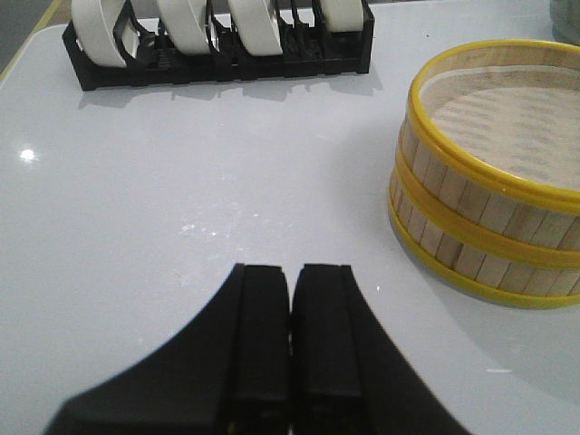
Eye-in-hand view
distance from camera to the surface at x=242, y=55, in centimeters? 61.6 centimeters
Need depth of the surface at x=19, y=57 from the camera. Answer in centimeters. 68.7 centimeters
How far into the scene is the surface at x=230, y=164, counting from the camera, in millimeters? 498 millimeters
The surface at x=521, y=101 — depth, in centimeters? 41.5 centimeters
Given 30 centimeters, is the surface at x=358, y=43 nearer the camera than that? Nope
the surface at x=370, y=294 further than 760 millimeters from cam Nope
